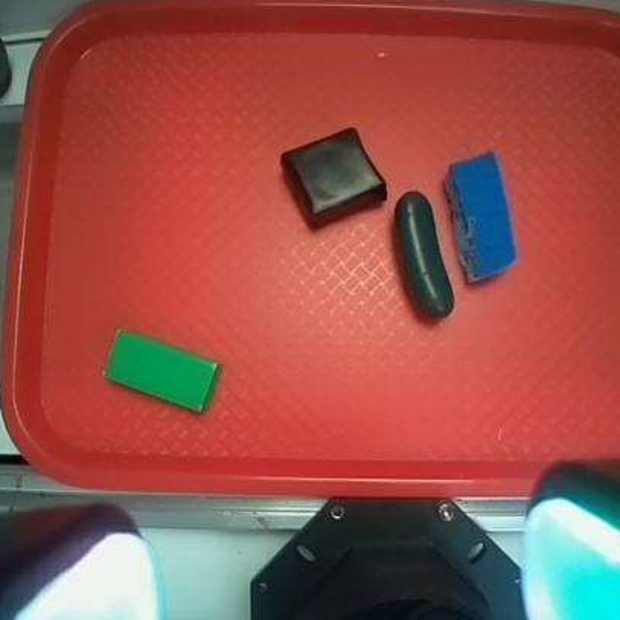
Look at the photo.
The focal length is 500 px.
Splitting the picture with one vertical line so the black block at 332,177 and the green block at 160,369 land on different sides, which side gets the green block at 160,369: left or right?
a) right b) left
b)

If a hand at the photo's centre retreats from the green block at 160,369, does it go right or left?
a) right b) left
a)

